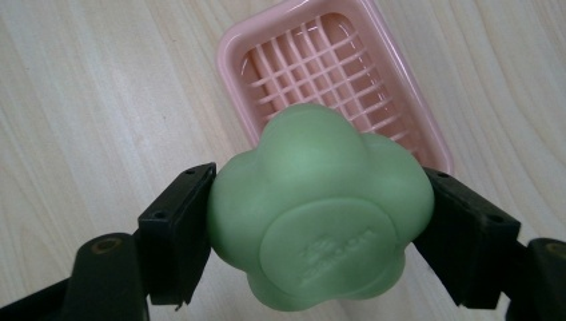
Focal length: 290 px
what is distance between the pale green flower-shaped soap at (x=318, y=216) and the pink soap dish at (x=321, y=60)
approximately 11.7 centimetres
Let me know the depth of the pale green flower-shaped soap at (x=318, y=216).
approximately 6.5 centimetres
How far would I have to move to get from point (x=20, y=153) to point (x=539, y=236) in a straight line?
approximately 31.5 centimetres
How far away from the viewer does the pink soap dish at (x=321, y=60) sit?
approximately 16.0 centimetres
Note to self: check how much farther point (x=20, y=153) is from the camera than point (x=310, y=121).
approximately 10.5 centimetres
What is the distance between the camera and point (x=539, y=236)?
approximately 17.2 centimetres
